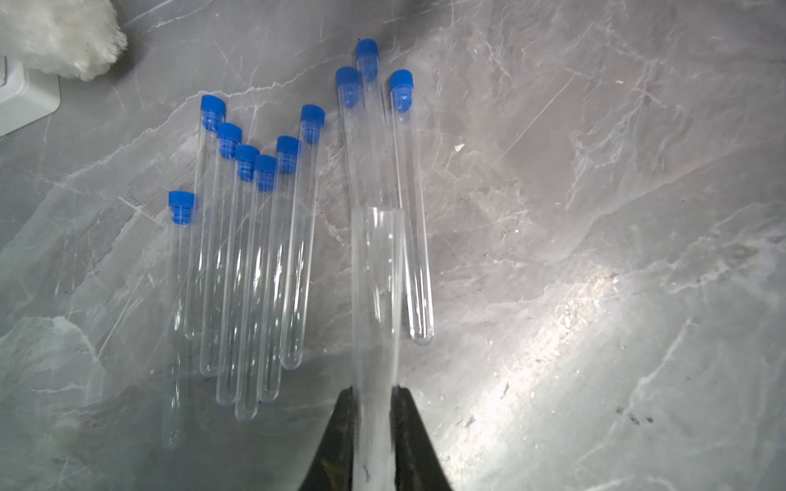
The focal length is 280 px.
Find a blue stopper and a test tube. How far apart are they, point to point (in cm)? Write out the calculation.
Blue stopper: pixel (402, 86), depth ≈ 17.8 cm
Test tube: pixel (405, 134), depth ≈ 18.2 cm
Gap across the image ≈ 2.7 cm
Depth gap = 18.2 - 17.8 = 0.4 cm
Distance = √(gap across the image² + depth gap²) = √(2.7² + 0.4²) = 2.7 cm
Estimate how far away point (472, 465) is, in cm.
15.4
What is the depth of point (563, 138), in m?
0.166
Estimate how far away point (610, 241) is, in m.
0.156
